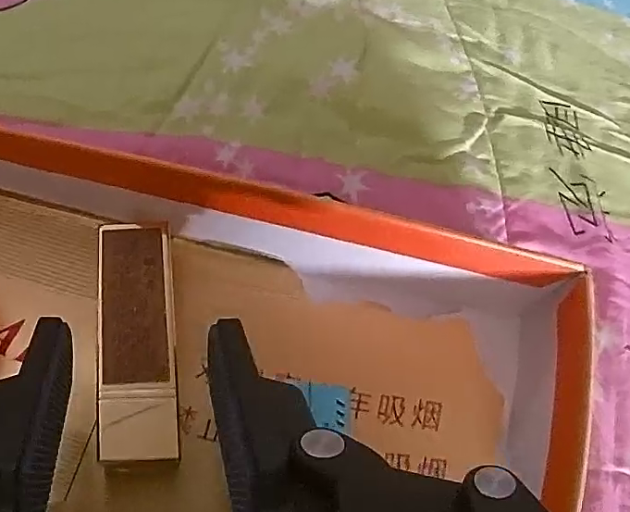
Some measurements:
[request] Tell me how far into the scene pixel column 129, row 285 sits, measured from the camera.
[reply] 12.9 centimetres from the camera.
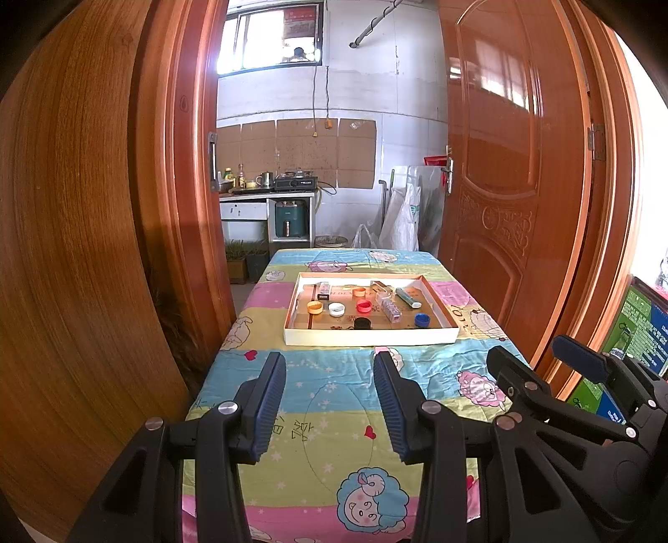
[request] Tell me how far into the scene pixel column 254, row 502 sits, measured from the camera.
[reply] 18.4 centimetres from the camera.
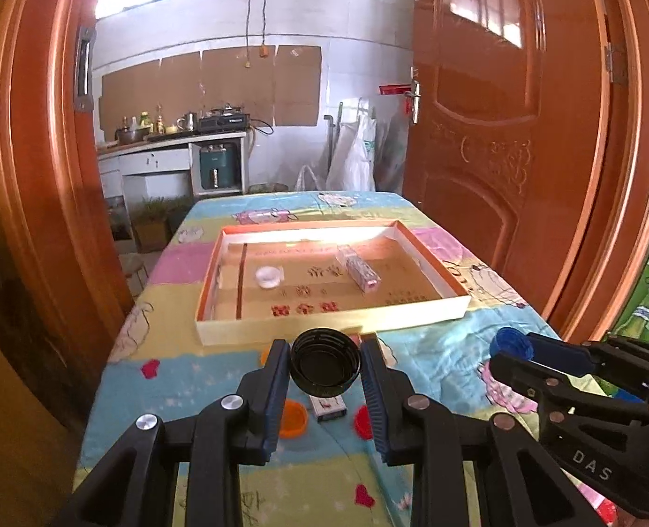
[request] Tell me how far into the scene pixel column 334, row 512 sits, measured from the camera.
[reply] 13.8 centimetres from the camera.
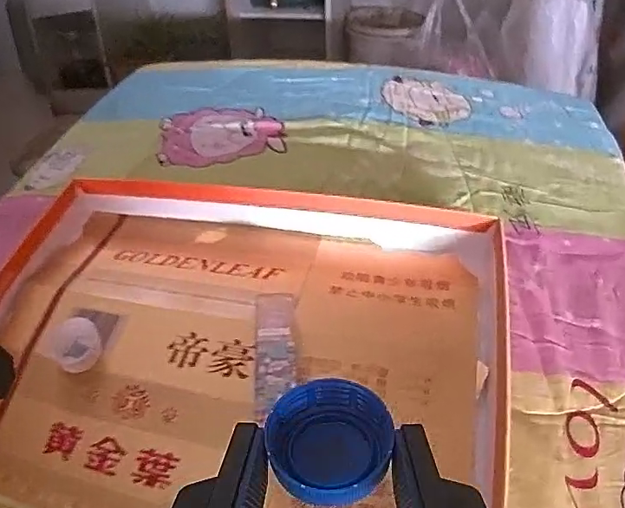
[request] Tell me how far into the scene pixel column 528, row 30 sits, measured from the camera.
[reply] 122.8 centimetres from the camera.
